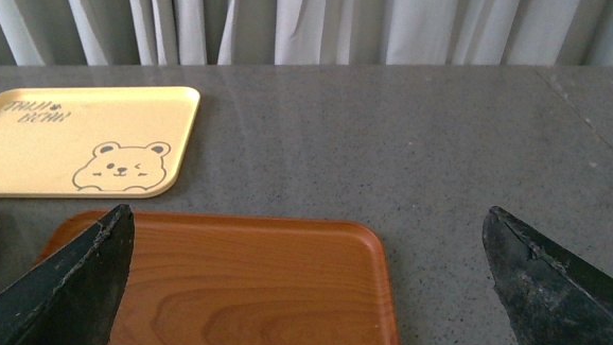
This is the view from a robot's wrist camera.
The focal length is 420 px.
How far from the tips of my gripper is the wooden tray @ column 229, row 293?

11.0 inches

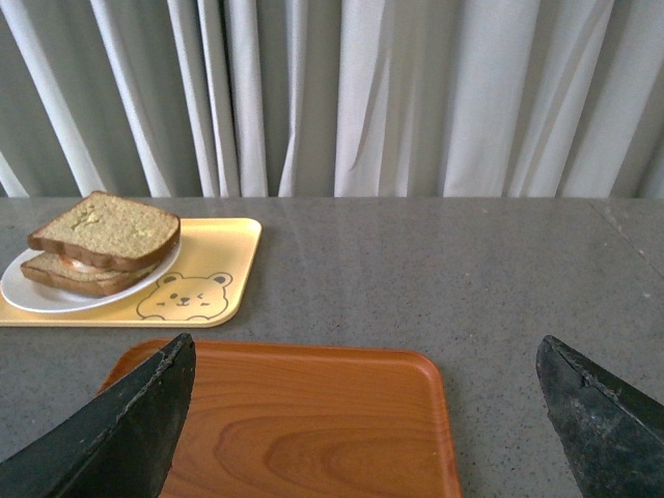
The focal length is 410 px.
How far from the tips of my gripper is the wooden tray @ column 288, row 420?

11.0 inches

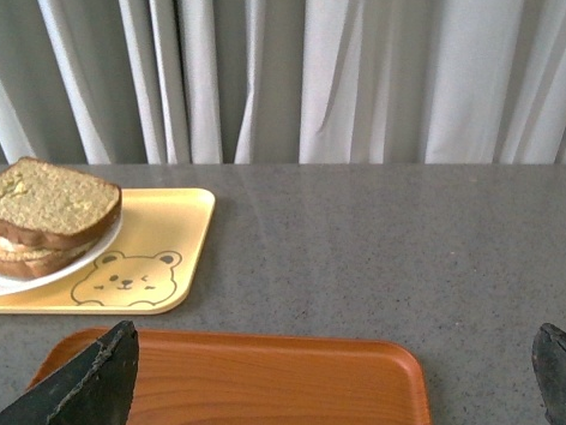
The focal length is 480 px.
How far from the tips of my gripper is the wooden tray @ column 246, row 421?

11.0 inches

